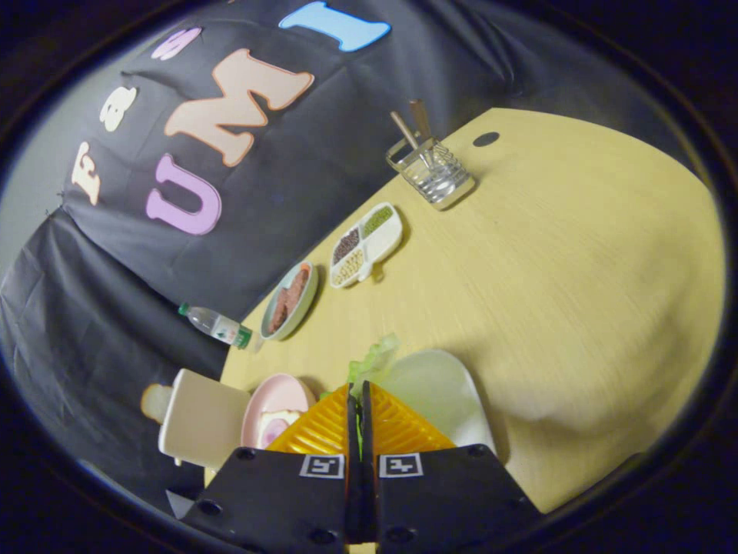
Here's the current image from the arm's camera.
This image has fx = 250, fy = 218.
Tell me the distance from the viewpoint to point column 512, row 344. In millimetres, please.
=> 171mm
i need the depth for the white tray at column 442, row 392
In millimetres, please.
=> 184mm
Compute the depth of the desk at column 557, row 292 in camera coordinates. In millimetres, please.
=> 163mm
Find the pink plate. Give the pixel, then the depth in millimetres.
=> column 277, row 404, 346mm
